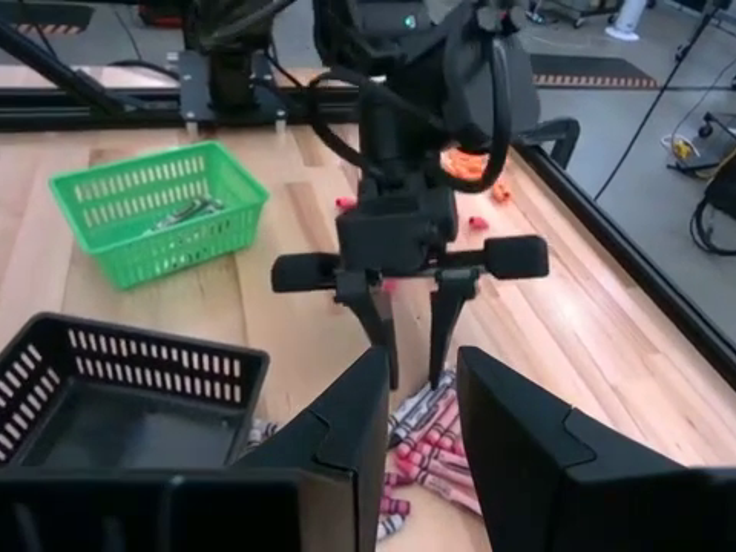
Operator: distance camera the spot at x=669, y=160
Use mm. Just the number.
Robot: 2563
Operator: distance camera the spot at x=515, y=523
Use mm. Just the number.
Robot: 75
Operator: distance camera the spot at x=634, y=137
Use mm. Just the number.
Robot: 2539
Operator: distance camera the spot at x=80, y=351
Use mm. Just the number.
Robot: 333
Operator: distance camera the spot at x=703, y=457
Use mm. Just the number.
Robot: 361
